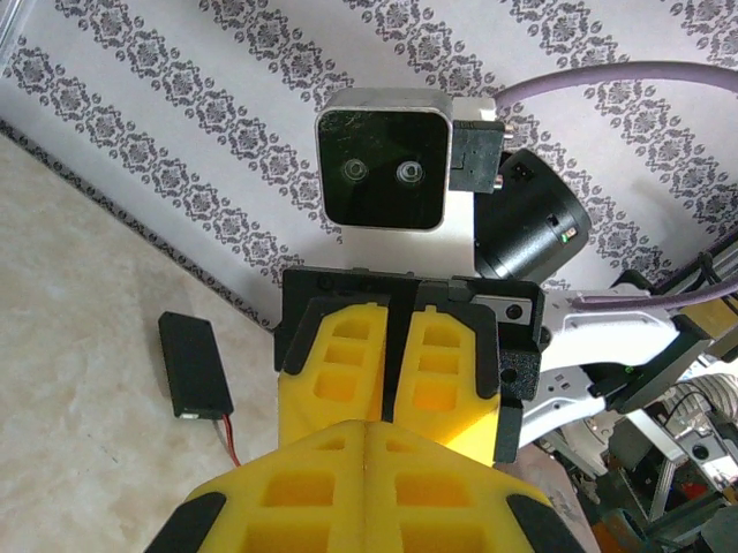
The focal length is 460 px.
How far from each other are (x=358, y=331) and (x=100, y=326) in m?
0.481

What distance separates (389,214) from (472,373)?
6.4 cm

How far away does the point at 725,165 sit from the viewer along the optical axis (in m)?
0.654

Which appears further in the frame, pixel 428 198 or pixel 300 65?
pixel 300 65

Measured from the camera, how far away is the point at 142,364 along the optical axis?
52.0cm

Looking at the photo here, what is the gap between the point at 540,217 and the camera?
220mm

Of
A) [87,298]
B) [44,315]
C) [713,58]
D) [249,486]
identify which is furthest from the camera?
[713,58]

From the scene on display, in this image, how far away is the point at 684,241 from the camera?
2.306 feet

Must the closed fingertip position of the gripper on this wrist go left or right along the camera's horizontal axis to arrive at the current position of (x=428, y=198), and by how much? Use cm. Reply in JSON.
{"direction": "right", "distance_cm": 2.2}

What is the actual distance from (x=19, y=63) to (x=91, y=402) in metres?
0.542

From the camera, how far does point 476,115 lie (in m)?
0.141

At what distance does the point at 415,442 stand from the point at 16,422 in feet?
1.461

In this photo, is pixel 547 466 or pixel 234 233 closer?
pixel 234 233

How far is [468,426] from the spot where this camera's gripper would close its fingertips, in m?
0.027

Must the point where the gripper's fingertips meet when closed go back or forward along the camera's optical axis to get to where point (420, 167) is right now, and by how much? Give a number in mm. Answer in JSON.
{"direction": "forward", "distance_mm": 53}

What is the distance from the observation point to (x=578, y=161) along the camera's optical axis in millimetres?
664

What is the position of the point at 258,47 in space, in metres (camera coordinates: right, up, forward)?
(-0.143, 0.325, 0.629)

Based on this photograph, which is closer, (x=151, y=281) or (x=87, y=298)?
(x=87, y=298)

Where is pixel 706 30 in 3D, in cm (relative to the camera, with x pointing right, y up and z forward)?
(45.0, 32.7, 58.7)

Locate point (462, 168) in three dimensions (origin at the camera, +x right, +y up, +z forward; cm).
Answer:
(3.3, 3.7, 14.8)

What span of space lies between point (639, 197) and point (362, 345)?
70.6cm

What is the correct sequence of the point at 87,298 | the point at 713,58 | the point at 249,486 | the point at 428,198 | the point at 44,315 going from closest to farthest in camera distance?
the point at 249,486 < the point at 428,198 < the point at 44,315 < the point at 87,298 < the point at 713,58

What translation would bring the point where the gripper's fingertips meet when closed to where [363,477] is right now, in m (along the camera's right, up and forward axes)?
(0.000, 0.004, -0.025)

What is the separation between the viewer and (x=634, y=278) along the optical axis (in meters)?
0.430

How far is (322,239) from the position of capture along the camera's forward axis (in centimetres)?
74.0

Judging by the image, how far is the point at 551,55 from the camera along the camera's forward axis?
1.998ft

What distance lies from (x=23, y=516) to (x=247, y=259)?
1.562 feet
